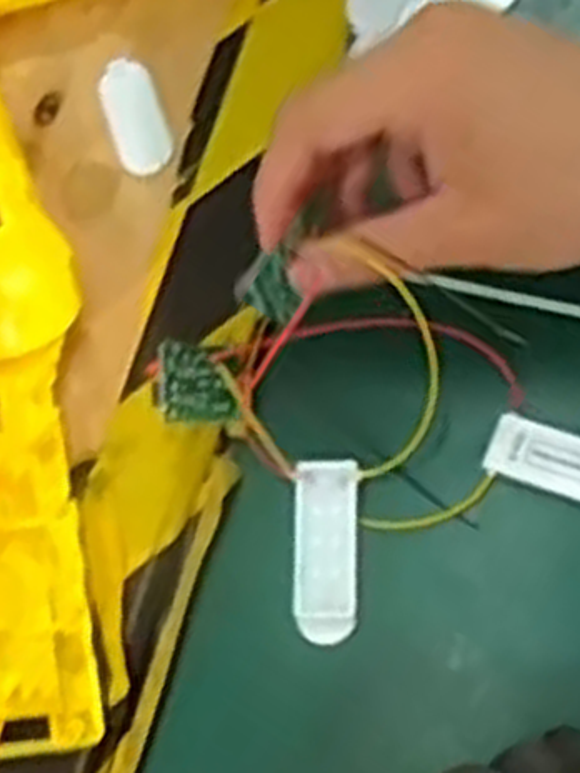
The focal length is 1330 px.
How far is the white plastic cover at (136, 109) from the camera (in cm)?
48.8
